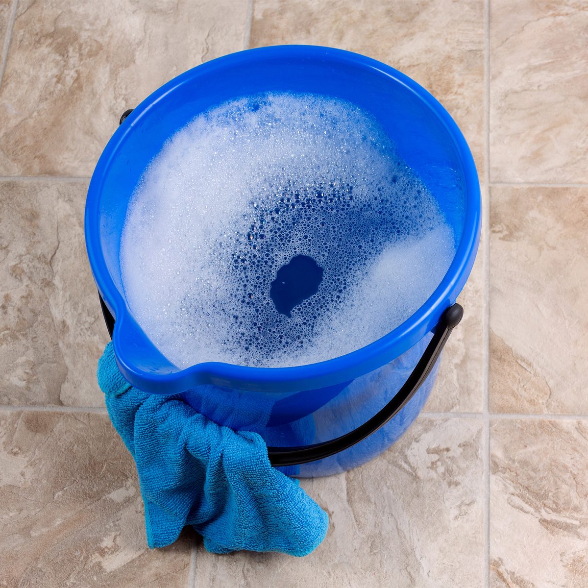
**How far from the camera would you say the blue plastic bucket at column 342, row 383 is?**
34.2 inches

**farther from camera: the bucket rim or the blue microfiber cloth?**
the blue microfiber cloth

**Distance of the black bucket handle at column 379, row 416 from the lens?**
36.0 inches

